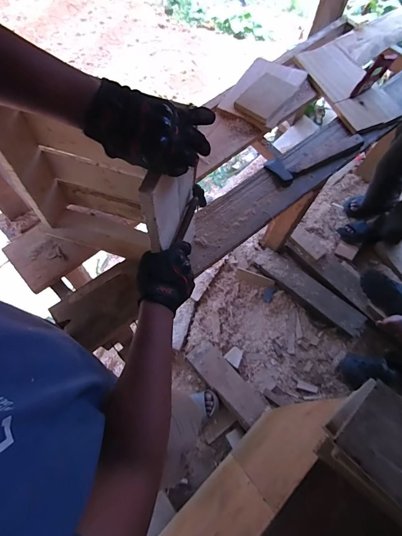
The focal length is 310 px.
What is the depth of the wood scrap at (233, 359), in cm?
139.6
